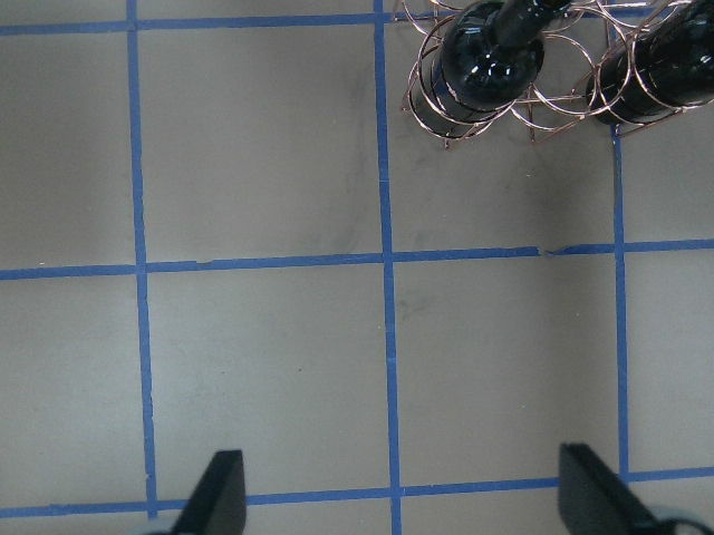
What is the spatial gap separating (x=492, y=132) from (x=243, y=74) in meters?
0.254

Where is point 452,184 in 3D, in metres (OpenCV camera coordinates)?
(0.089, -0.080, 0.519)

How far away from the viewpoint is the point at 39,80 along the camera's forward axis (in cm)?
50.0

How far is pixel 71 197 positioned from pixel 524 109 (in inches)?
18.02

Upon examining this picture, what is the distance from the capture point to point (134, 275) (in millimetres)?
509

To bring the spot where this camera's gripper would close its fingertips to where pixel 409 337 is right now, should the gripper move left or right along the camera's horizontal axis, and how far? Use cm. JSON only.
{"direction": "right", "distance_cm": 3.6}

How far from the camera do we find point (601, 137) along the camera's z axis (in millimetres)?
524

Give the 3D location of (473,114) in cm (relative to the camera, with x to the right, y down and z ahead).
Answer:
(8.4, -11.5, 39.6)

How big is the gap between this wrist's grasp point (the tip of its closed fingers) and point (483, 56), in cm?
27.2

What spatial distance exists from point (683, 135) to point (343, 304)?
0.390m

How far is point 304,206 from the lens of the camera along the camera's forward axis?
0.514 m

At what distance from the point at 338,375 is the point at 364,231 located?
14.7 cm

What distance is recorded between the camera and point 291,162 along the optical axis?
0.512 metres

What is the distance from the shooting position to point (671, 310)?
1.744 feet

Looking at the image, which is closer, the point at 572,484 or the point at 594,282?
the point at 572,484

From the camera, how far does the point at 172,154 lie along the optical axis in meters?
0.507

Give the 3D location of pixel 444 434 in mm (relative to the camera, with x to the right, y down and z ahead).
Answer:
(82, 174, 526)

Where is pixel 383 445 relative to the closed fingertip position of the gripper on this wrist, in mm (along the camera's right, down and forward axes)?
(9, 124, 364)

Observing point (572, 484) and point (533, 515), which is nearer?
point (572, 484)

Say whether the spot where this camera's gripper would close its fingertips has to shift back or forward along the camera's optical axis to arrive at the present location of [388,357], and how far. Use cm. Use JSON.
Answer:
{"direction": "forward", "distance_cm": 36.2}

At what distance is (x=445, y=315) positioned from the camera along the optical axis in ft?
1.714

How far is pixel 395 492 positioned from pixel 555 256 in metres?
0.290

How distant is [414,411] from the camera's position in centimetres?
52.4

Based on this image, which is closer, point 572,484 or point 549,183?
point 572,484

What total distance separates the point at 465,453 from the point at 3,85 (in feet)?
1.924
